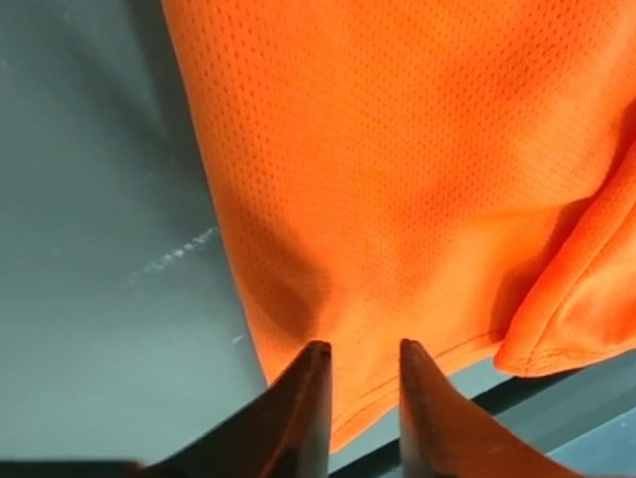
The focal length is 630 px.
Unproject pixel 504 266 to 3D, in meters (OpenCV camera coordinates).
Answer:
(0.050, 0.007, 0.167)

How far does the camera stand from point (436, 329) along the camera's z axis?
0.591 feet

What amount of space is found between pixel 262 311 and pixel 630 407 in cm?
33.3

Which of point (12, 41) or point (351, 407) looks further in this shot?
point (351, 407)

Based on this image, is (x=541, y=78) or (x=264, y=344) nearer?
(x=541, y=78)

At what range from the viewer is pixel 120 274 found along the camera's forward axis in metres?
0.13

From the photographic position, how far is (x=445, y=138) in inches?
4.79

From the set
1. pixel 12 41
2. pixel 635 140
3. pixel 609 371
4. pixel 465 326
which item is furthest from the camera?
pixel 609 371

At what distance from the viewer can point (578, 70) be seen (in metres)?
0.11

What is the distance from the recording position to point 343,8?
95mm

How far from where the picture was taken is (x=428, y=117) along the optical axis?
0.12 m

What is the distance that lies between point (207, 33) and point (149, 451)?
0.15 m

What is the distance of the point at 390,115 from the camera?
0.377ft

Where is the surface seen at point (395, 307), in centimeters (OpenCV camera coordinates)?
(2.0, 1.7, 16.0)

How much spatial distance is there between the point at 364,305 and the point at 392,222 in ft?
0.09

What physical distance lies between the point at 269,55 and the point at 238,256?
4.7 cm

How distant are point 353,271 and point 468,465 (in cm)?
7.2

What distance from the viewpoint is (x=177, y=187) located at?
11.8 centimetres

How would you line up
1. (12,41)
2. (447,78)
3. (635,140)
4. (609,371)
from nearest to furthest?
(12,41) → (447,78) → (635,140) → (609,371)

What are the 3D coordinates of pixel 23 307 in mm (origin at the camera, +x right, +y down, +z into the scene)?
(-58, 14, 128)

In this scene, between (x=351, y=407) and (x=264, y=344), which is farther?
(x=351, y=407)

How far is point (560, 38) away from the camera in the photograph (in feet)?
0.35

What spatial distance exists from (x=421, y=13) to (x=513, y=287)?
10.0 centimetres
